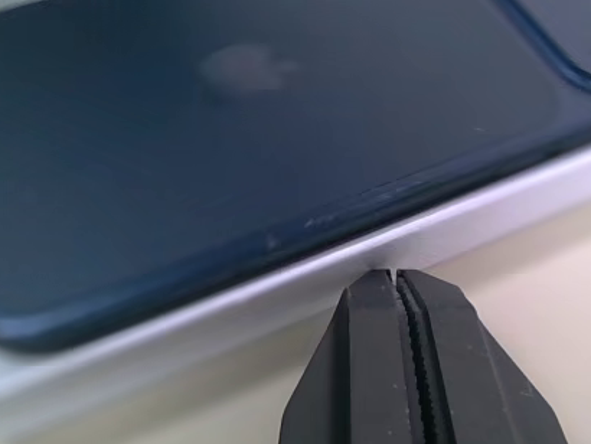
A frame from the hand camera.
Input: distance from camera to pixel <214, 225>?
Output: 9.2cm
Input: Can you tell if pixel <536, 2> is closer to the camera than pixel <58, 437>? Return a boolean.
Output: false
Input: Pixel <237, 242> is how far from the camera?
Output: 9.0cm
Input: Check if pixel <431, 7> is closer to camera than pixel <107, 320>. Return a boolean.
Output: false
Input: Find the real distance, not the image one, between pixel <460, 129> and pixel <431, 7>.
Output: 3.6cm
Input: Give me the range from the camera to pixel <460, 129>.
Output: 10.2cm
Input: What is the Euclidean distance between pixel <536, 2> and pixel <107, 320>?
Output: 10.9cm
